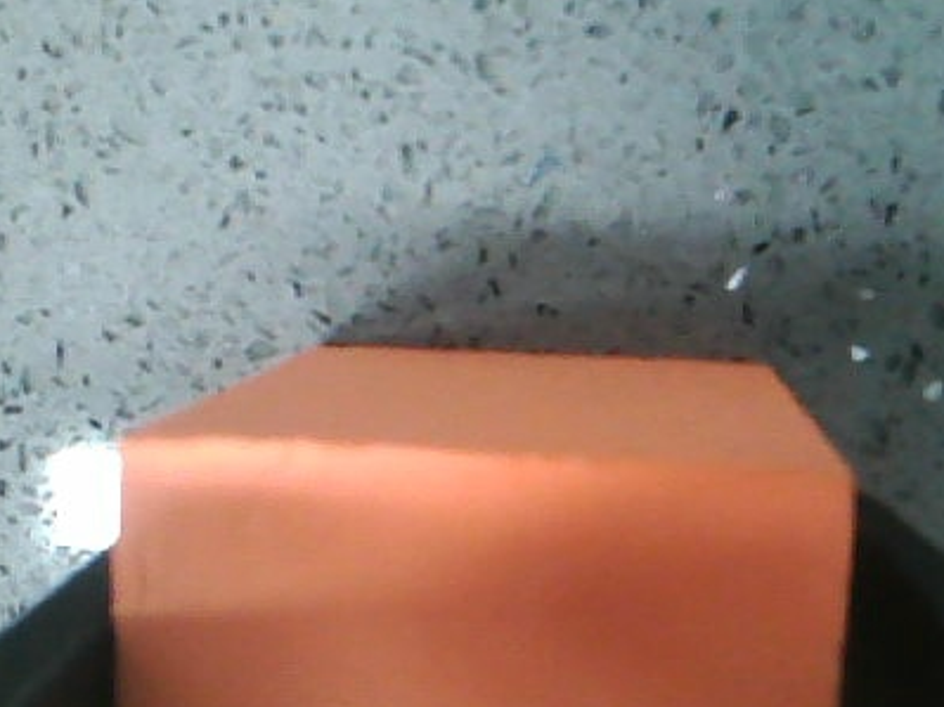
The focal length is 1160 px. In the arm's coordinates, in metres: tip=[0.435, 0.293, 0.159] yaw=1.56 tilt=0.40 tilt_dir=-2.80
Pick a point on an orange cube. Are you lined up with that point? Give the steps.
Orange cube: pixel (462, 608)
Going straight down, the gripper lands at: (528, 592)
Gap right in the picture ≈ -0.001 m
Gap up in the picture ≈ 0.005 m
Picture right, in the arm's axes = (cos(yaw), sin(yaw)) = (cos(1.56), sin(1.56)) = (0.011, 1.000)
Picture up, in the arm's axes = (-sin(yaw), cos(yaw)) = (-1.000, 0.011)
Move = gap right · picture right + gap up · picture up = -0.001 · (0.011, 1.000) + 0.005 · (-1.000, 0.011) = (-0.005, -0.001) m
Target = tip + move = (0.435, 0.293) + (-0.005, -0.001) = (0.430, 0.292) m
Distance to move = √((-0.005)² + (-0.001)²) = 0.005 m
Lined up (within 0.02 m)? 0.005 < 0.02, so yes
